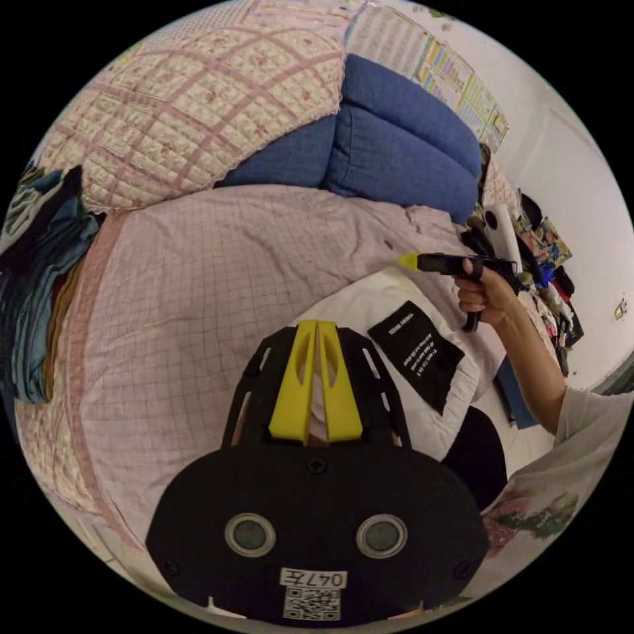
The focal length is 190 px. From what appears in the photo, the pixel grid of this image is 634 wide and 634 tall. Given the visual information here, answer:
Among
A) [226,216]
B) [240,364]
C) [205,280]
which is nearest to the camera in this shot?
[240,364]

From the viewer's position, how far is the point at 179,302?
1.051 ft

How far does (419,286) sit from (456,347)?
0.247 metres

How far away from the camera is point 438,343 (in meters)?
0.387

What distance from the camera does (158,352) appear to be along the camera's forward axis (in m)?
0.264

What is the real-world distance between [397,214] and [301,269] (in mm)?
749

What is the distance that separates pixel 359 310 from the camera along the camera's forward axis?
0.395 meters

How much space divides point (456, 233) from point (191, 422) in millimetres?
1639

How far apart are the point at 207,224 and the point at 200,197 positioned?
0.583 feet

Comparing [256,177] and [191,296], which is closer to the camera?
[191,296]

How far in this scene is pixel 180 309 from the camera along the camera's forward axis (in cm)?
31.5

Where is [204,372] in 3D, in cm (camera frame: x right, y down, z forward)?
(-19.9, 8.3, 27.5)

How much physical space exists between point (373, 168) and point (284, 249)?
66.4 centimetres

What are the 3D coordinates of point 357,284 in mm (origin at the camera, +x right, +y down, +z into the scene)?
(90, -94, 435)

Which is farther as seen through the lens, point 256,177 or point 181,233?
point 256,177

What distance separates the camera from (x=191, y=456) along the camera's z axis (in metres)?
0.203

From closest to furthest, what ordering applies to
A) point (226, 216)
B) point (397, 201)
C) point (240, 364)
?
point (240, 364) → point (226, 216) → point (397, 201)

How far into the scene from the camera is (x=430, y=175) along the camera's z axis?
75.8 centimetres

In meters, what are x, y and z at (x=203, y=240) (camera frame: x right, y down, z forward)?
(-0.317, -0.225, 0.414)

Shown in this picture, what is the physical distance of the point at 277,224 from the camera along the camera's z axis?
1.686ft

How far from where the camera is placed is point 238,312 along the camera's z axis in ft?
1.140

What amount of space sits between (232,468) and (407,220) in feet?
3.654

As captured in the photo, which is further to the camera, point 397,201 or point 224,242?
point 397,201
